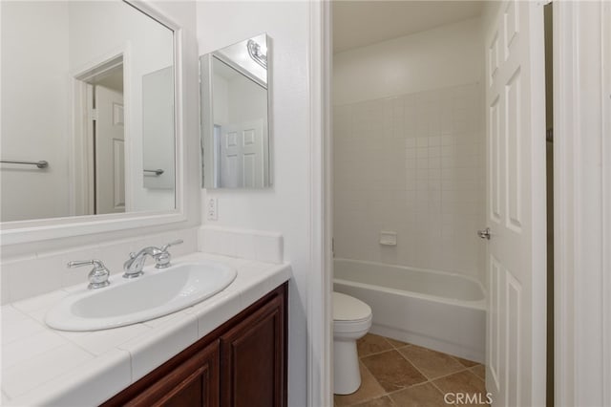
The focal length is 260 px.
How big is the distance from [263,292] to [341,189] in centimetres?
197

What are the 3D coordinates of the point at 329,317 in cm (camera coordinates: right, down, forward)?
(11, 50, 112)

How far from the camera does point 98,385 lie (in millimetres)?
441

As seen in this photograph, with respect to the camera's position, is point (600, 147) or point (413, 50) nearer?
point (600, 147)

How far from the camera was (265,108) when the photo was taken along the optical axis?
1144mm

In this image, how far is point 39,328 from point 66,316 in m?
0.05

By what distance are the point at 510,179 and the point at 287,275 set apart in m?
0.97

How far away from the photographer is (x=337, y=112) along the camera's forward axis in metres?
2.75

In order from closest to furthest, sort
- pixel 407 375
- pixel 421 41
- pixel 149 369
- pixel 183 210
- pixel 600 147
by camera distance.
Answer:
1. pixel 149 369
2. pixel 600 147
3. pixel 183 210
4. pixel 407 375
5. pixel 421 41

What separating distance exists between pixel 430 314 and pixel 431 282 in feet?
1.86

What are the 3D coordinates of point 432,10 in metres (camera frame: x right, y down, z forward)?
(1.01, -1.53, 2.03)

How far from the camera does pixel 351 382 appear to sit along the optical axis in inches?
57.8

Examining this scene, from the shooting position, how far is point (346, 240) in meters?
2.74

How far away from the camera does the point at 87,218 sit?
3.02ft

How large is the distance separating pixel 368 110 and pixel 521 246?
2.02m

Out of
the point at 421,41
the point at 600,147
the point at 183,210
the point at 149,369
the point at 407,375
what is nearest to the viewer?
the point at 149,369

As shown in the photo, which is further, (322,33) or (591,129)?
(322,33)

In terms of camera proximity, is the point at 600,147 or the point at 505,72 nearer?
the point at 600,147

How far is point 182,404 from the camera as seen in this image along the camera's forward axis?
0.61 meters

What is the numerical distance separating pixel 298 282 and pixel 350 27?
7.36 feet

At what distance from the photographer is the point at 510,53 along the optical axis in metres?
1.00

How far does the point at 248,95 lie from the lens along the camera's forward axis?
46.9 inches

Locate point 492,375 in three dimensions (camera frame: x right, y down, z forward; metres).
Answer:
(0.93, 0.86, 1.27)
